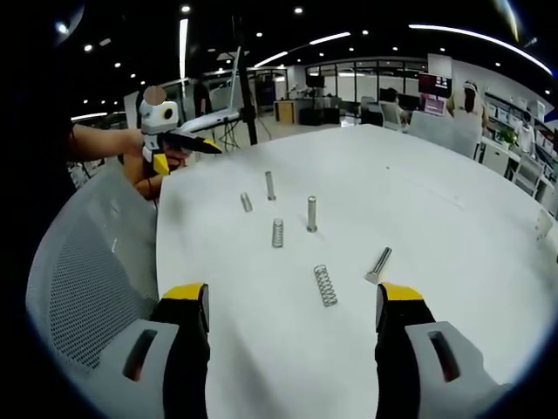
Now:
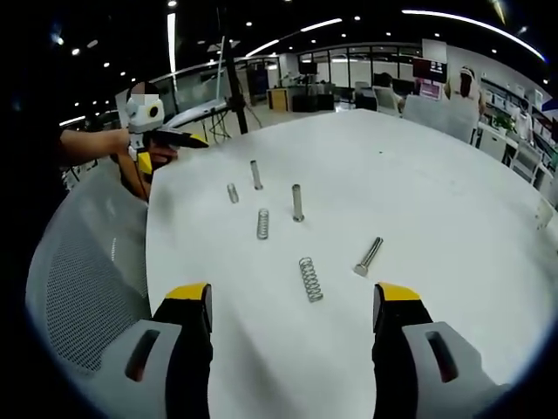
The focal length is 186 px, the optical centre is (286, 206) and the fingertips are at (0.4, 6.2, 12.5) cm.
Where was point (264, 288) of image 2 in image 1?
[279, 294]
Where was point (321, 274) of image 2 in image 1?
[334, 281]
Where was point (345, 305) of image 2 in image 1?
[357, 311]
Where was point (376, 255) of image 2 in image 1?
[386, 263]
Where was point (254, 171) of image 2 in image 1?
[268, 182]
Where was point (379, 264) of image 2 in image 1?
[388, 271]
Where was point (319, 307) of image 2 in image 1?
[332, 312]
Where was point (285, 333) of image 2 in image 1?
[300, 336]
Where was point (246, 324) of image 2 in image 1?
[258, 328]
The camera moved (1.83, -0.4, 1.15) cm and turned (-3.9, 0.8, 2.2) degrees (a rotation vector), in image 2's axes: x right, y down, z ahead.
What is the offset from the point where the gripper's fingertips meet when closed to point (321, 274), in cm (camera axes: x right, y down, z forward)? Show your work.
Same point in image 1: (334, 281)
Lens distortion: too large to triangulate
Depth ≈ 20.0 cm
Right of the camera ≈ 4.0 cm
Down from the camera ≈ 7.8 cm
From the fingertips = (right, down, depth) - fingertips = (4.0, 7.8, 20.0) - (0.4, 6.2, 12.5) = (3.6, 1.6, 7.5) cm
Would closing now pinch that exact spot? no
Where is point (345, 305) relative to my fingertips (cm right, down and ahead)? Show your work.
Same point in image 1: (357, 311)
Lens distortion: too large to triangulate
Depth ≈ 16.5 cm
Right of the camera ≈ 6.2 cm
Down from the camera ≈ 10.3 cm
From the fingertips = (right, down, depth) - fingertips = (6.2, 10.3, 16.5) - (0.4, 6.2, 12.5) = (5.8, 4.1, 4.0) cm
Would closing now pinch that exact spot? no
